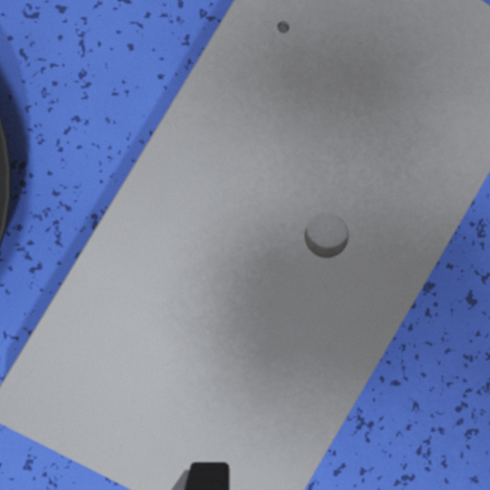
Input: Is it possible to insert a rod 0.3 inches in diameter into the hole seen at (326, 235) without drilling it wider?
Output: Yes.
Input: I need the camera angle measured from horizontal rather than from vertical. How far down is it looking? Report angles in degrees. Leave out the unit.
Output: 86
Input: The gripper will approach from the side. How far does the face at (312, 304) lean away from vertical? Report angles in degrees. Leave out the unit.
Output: 90
